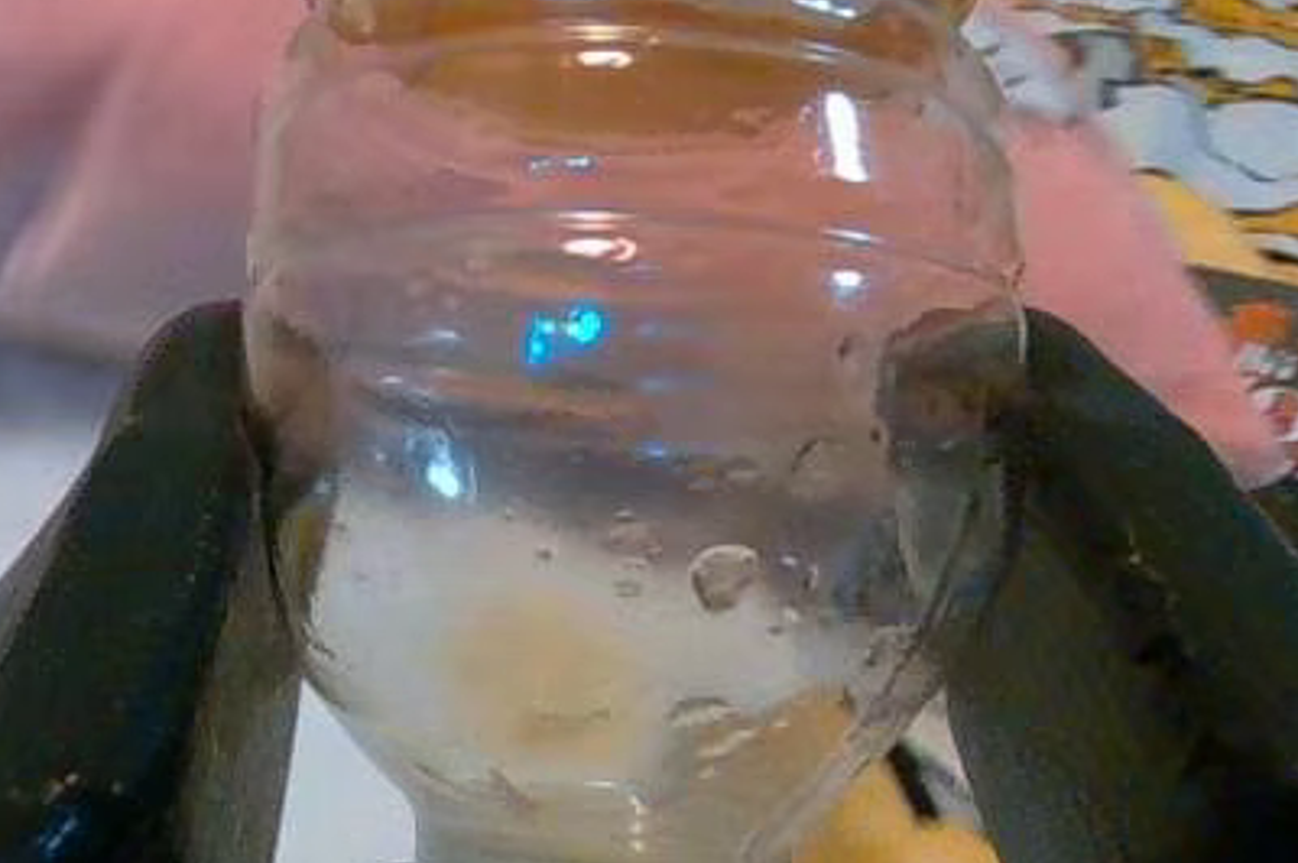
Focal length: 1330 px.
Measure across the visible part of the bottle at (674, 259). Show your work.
True size ≈ 4.9 cm
Edge pixels: (251, 259), (1014, 259)
Size in pixels = 1014 − 251 = 763 px
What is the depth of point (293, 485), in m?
0.081
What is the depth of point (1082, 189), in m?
0.305
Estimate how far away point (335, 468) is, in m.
0.079
